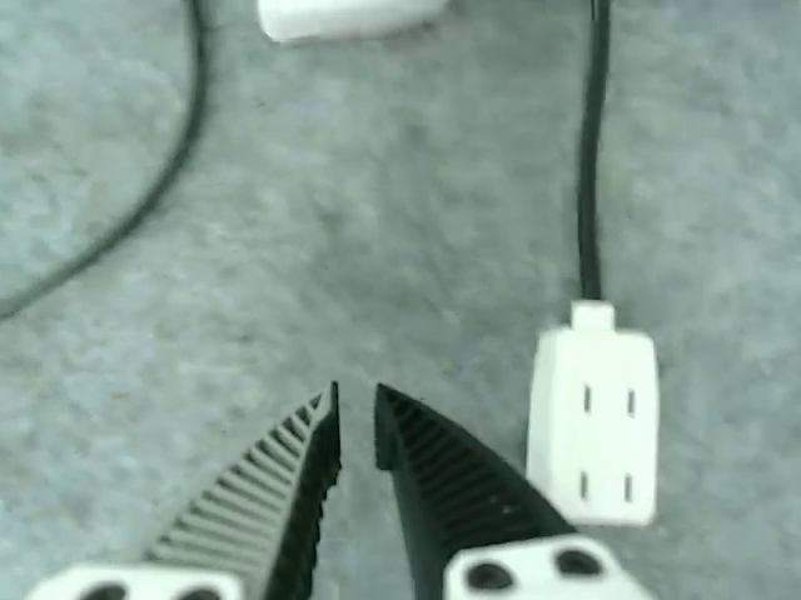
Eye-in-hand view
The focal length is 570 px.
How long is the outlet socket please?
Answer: From one end to the other, the outlet socket is roughly 6.1 cm.
